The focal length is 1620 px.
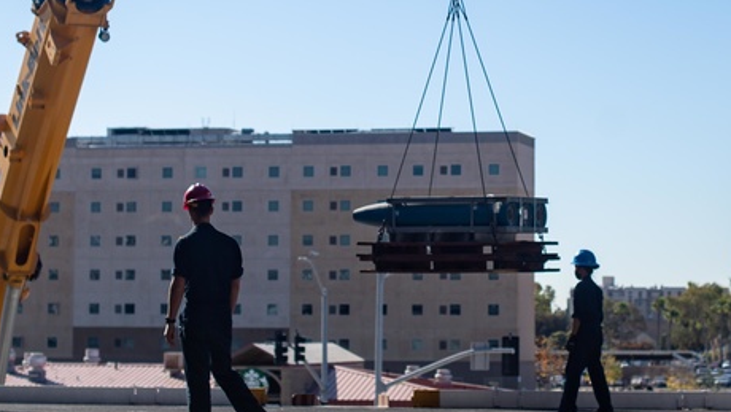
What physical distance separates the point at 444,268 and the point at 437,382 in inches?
1361

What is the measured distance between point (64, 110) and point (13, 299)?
3919mm

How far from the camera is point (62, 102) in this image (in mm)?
26805

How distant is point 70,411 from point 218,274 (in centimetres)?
756

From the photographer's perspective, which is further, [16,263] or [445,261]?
[16,263]

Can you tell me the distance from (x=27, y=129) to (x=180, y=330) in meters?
14.4

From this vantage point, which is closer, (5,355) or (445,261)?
(445,261)

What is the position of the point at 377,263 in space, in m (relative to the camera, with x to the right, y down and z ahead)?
(0.15, 0.69, 19.47)

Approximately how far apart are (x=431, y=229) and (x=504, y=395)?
13.1 ft

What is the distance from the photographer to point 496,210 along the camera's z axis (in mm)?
19878

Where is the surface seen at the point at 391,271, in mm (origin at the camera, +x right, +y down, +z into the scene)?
(325, 800, 19943)

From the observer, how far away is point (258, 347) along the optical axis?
6785 centimetres

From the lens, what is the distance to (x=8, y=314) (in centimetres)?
2875

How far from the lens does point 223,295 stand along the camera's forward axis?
13.6m

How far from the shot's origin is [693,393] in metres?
22.6

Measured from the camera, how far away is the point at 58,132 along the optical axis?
2728 cm

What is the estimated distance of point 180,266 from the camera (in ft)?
43.9

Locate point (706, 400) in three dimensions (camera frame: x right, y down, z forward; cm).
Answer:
(481, 274, 2267)

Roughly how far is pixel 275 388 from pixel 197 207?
130 ft

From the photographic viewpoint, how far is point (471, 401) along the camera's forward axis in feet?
77.0

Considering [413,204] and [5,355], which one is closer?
[413,204]
